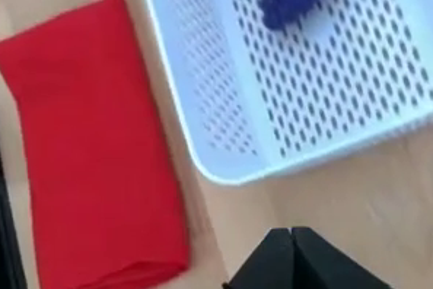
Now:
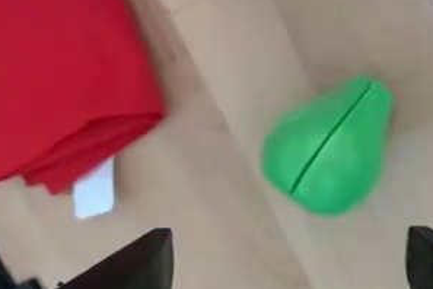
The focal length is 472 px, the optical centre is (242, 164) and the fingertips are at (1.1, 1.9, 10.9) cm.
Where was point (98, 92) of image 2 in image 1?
[146, 244]
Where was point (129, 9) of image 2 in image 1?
[178, 189]
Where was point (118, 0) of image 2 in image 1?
[174, 186]
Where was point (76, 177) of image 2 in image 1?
out of view
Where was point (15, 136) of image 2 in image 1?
[83, 263]
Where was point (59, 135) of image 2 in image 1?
[113, 268]
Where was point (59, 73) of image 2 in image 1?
[123, 226]
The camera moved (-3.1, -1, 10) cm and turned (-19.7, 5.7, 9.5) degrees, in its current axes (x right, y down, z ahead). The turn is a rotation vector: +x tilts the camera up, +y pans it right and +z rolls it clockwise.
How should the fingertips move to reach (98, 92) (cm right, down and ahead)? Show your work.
In image 1: (146, 244)
Lens distortion: small
With the camera's turn undone = (146, 244) rotated by (19.7, -5.7, -9.5) degrees = (98, 100)
Parallax in y = 100 - 92 = 8 px, too small to triangulate
Depth ≈ 23.1 cm
Right of the camera = (x - centre x) · depth / focal length = (98 - 242) · 23.1 / 472 = -7.0 cm
Down from the camera = (y - centre y) · depth / focal length = (92 - 164) · 23.1 / 472 = -3.5 cm
From the fingertips = (right, down, depth) - fingertips = (-7.0, -3.5, 23.1) - (1.1, 1.9, 10.9) = (-8.1, -5.4, 12.2) cm
Is that point where the fingertips would close? no
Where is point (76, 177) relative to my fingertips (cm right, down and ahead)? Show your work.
In image 1: out of view, so can't triangulate
Depth ≈ 25.8 cm
Right of the camera = (x - centre x) · depth / focal length = (76 - 242) · 25.8 / 472 = -9.1 cm
Down from the camera = (y - centre y) · depth / focal length = (177 - 164) · 25.8 / 472 = 0.7 cm
From the fingertips = (right, down, depth) - fingertips = (-9.1, 0.7, 25.8) - (1.1, 1.9, 10.9) = (-10.2, -1.2, 14.9) cm
Is that point where the fingertips would close? no
